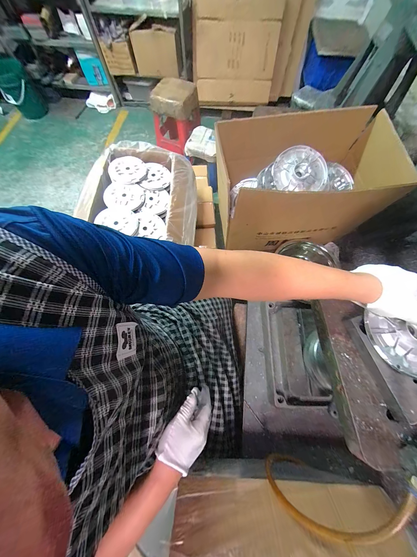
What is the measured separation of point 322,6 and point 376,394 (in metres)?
2.437

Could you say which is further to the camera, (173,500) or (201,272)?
(173,500)

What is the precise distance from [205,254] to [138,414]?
266mm

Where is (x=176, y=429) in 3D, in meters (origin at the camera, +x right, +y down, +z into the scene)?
(-0.055, 0.264, 0.327)

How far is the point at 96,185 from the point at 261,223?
2.069ft

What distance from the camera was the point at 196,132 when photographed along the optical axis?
4.505 feet

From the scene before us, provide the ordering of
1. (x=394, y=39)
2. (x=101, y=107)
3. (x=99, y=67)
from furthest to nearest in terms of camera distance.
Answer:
(x=101, y=107) → (x=99, y=67) → (x=394, y=39)

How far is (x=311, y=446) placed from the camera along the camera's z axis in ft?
1.697

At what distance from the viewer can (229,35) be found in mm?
1399

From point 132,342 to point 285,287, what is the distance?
0.775 feet

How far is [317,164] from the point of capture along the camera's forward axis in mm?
477

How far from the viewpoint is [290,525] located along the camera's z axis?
0.338m

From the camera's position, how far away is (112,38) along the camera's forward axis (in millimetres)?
1547

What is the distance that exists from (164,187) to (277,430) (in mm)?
887

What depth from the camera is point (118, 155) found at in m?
0.721

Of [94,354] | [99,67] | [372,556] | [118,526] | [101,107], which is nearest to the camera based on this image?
[94,354]

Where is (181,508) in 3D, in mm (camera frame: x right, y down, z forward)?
(-51, 432, 352)

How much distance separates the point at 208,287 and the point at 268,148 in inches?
22.84

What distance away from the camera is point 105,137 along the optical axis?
5.994 feet

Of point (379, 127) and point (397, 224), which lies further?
point (397, 224)

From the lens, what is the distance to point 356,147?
1.953 feet

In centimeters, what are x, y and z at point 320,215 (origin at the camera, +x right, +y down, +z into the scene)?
(31.7, -17.7, 52.8)

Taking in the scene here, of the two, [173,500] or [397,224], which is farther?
[397,224]
